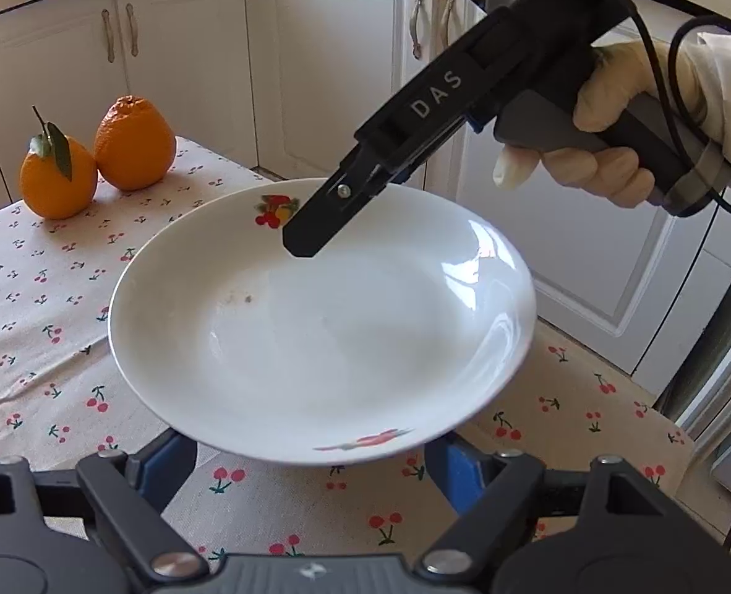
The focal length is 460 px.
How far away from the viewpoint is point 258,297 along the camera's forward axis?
204 mm

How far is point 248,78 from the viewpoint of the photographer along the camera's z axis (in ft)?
3.99

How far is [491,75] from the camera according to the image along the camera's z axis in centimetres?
13.9

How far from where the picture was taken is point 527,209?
0.84 m

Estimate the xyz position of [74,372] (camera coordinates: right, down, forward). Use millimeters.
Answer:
(-169, 43, 228)

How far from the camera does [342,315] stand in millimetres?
199

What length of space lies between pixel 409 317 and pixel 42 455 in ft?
0.64

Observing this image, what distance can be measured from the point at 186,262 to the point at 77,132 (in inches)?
40.45

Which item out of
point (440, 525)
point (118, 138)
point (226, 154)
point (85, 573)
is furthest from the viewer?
point (226, 154)

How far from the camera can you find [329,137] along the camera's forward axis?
112.5 centimetres

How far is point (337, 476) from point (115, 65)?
1133 millimetres

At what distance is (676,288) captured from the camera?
2.235 ft

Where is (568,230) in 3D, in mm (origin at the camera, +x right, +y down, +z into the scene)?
(382, -126, 802)

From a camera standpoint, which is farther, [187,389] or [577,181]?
[577,181]

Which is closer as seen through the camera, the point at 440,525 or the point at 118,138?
the point at 440,525

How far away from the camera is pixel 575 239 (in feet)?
2.62

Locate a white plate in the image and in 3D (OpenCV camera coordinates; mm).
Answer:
[324, 331], at (-17, 14, 192)

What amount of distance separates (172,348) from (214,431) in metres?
0.05
